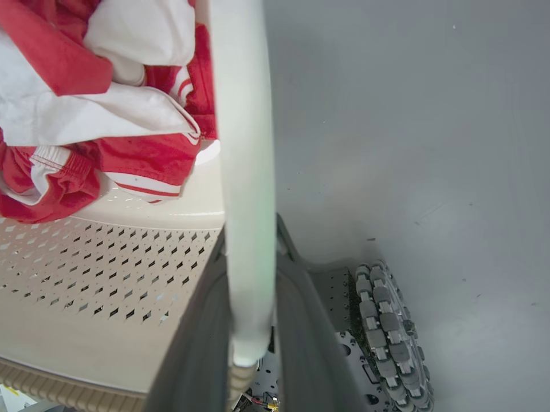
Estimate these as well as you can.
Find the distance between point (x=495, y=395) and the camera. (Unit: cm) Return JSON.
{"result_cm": 52.1}

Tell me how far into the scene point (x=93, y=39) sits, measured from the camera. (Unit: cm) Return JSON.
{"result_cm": 13.9}

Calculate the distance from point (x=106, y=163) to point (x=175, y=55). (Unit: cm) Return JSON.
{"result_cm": 9.5}

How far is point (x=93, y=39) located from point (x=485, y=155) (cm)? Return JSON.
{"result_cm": 46.0}

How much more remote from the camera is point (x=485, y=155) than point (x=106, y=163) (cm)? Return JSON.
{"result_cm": 20.1}

